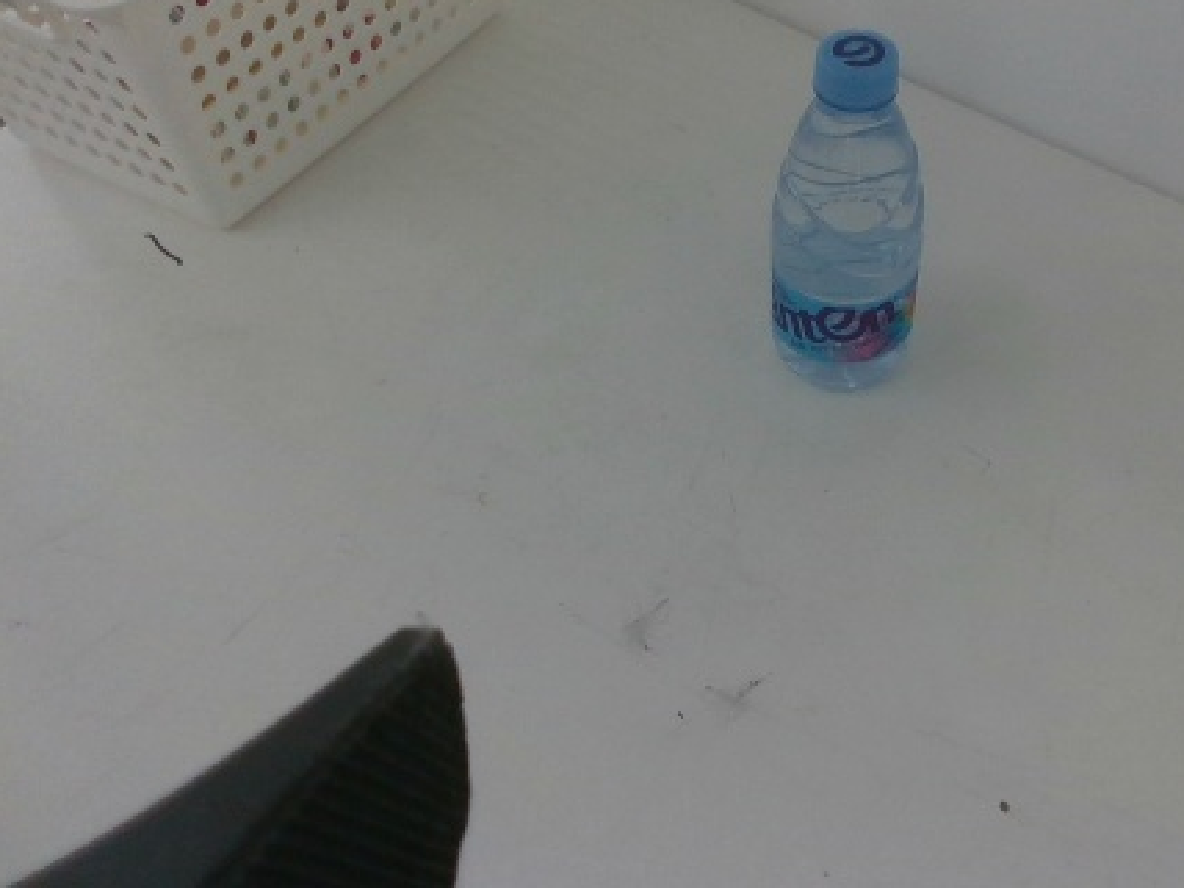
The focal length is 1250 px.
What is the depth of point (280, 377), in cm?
56.7
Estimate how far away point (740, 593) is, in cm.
49.9
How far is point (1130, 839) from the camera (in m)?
0.438
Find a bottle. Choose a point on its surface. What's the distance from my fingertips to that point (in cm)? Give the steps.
Where the fingertips would meet: at (839, 733), depth: about 11.9 cm
Bottle: at (845, 233), depth: about 49.5 cm
Forward = object depth - fingertip depth = 49.5 - 11.9 = 37.6 cm
Right of the fingertips: about 2.6 cm
Down from the fingertips: about -9.7 cm
Straight-line distance = sqrt(forward^2 + right^2 + down^2) = sqrt(37.6^2 + 2.6^2 + (-9.7)^2) = 38.9 cm
